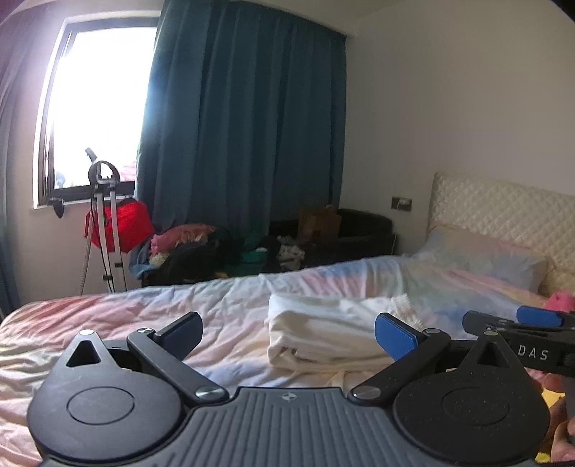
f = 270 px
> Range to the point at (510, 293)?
74.9 centimeters
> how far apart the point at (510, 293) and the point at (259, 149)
171.7 centimeters
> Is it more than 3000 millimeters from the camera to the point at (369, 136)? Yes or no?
no
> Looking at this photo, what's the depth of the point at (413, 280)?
95.6 centimeters
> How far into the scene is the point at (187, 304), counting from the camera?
72.1 centimeters
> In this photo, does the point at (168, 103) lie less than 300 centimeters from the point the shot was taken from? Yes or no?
yes
